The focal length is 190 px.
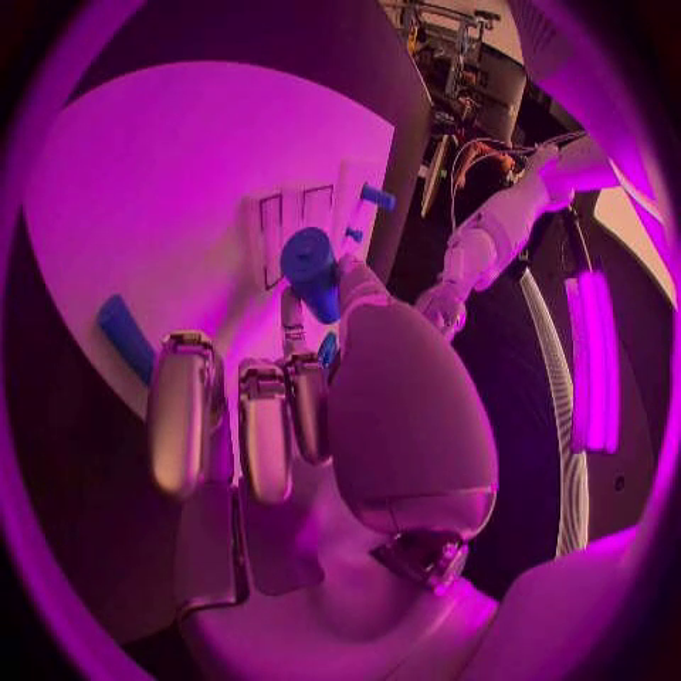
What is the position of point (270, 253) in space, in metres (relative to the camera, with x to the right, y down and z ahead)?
(-0.046, -0.048, 0.124)

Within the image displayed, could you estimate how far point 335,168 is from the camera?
0.520 feet

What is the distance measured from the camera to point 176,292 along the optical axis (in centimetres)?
8.4

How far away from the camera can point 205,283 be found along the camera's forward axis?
9.9cm

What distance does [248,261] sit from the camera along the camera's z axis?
4.91 inches

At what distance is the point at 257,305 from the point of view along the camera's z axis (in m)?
0.151

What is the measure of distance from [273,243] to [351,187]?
5.06 inches

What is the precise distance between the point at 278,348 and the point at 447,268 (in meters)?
0.302

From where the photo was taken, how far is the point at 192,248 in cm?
8.3

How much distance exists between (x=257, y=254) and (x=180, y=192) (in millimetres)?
61

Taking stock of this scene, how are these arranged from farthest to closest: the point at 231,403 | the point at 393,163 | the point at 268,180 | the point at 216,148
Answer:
the point at 393,163
the point at 231,403
the point at 268,180
the point at 216,148

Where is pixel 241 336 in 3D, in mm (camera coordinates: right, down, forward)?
(-78, -1, 148)

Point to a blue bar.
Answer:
[125, 339]

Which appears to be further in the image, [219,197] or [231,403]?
[231,403]

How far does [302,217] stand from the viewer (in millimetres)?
132

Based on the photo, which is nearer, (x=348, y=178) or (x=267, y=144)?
(x=267, y=144)

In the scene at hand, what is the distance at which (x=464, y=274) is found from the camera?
0.286 meters

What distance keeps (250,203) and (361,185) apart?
0.168m
